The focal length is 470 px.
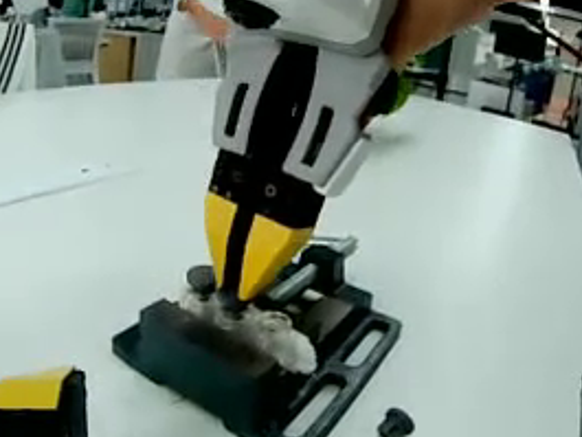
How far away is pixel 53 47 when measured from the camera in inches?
41.66

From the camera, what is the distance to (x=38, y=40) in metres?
1.009

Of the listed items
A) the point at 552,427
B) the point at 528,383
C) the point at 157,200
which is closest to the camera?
the point at 552,427

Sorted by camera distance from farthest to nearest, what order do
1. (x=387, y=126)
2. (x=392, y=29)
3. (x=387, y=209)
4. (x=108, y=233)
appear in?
(x=387, y=126), (x=387, y=209), (x=108, y=233), (x=392, y=29)

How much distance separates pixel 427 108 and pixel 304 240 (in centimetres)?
149.7

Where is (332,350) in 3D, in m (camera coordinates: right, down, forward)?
(0.026, 0.084, 0.285)

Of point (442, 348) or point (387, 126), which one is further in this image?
point (387, 126)

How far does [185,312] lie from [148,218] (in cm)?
24.4

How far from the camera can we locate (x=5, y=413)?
0.260ft

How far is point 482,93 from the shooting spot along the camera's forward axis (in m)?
4.057

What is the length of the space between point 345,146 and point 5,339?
245mm

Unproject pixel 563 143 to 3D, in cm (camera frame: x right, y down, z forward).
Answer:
(93.6, -24.5, 138.8)

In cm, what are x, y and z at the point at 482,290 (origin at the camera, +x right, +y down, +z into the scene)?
(18.2, 7.2, 41.7)

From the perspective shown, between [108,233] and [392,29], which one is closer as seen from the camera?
[392,29]

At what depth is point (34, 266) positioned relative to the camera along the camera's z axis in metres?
0.341

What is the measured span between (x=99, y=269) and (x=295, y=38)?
262 millimetres

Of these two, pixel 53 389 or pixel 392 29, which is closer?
pixel 53 389

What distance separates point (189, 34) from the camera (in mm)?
1540

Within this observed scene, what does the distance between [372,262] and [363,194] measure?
8.31 inches

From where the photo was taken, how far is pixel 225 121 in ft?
0.729

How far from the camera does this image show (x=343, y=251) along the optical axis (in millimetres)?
360

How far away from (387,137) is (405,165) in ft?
0.677

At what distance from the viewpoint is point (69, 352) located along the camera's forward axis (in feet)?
0.855
